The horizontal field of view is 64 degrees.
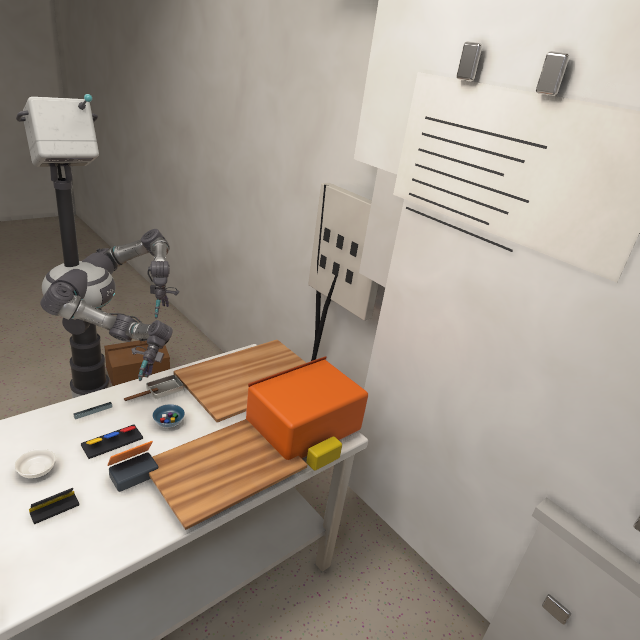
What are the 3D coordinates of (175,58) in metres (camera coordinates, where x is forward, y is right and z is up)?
(3.186, -0.904, 1.637)

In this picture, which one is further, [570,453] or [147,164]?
[147,164]

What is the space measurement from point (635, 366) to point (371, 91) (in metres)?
1.226

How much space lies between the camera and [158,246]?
6.403ft

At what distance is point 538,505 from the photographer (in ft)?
5.230

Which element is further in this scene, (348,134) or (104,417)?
(348,134)

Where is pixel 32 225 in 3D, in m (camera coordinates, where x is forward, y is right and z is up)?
(5.134, -2.900, 0.953)

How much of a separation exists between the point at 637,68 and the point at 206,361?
5.676ft

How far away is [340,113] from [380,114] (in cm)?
47.1

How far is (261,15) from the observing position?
246.9 cm

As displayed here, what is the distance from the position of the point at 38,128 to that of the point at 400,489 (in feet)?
6.143

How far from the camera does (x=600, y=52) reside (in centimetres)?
123.8

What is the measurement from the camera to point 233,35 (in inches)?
105.35

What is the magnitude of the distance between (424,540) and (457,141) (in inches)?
61.78

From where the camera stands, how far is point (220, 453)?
167.6 cm

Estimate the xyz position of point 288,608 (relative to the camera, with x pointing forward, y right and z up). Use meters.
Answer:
(2.043, -0.126, -1.158)

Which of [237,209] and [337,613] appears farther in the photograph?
[237,209]

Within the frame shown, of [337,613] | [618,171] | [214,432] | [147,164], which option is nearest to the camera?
[618,171]

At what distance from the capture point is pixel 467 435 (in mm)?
1821

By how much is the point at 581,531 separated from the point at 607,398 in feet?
1.415

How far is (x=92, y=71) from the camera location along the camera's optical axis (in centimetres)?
427.8

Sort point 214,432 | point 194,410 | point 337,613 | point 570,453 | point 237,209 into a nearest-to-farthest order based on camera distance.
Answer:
point 570,453
point 214,432
point 194,410
point 337,613
point 237,209

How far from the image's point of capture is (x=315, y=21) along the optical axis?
7.239 feet
